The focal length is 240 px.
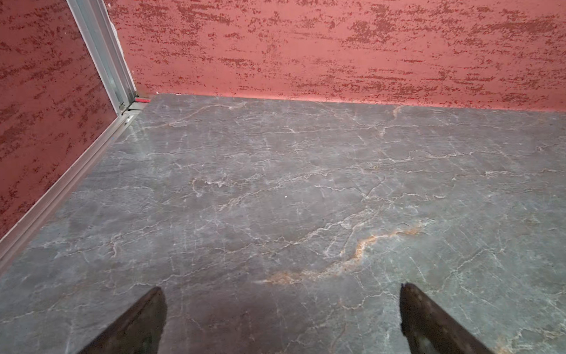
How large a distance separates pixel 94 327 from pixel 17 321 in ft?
0.189

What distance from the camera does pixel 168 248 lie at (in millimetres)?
220

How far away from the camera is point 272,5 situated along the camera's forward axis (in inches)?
13.74

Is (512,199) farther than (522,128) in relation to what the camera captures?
No

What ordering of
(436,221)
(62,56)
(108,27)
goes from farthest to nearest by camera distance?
(108,27) > (62,56) > (436,221)

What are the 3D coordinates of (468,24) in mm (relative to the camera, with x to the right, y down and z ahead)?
(290, -223, 357)

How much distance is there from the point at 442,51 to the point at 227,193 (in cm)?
40.9

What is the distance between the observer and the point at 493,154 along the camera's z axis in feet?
1.098

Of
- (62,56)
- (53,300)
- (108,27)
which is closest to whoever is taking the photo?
(53,300)

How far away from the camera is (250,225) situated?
9.51 inches

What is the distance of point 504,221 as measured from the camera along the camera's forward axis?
256 millimetres

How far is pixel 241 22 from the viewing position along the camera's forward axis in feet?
1.203

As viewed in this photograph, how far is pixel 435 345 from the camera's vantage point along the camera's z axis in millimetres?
77

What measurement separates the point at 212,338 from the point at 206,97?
1.148 ft

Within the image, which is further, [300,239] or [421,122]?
[421,122]

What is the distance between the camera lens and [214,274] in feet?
0.677

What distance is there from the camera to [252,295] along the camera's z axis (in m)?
0.197

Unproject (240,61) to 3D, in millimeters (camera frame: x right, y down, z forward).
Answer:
(-75, -190, 408)

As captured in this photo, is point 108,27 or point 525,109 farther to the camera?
point 525,109

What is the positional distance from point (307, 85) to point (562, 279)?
387 millimetres

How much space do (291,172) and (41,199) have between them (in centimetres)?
33.3

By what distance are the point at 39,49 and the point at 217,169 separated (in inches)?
10.72

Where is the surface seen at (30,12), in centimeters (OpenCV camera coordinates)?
(-30.9, -18.9, 28.0)
